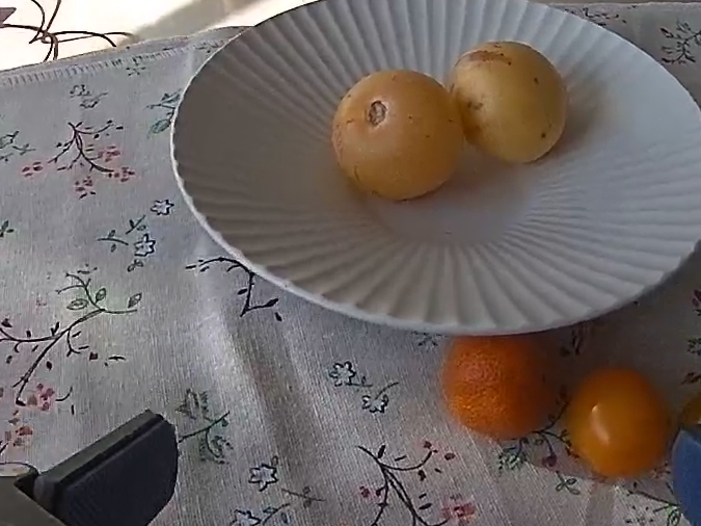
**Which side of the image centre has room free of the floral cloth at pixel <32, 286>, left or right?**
right

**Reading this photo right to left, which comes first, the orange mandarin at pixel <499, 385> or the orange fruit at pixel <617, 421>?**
the orange fruit

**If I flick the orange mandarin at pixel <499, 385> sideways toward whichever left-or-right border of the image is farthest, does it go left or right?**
left

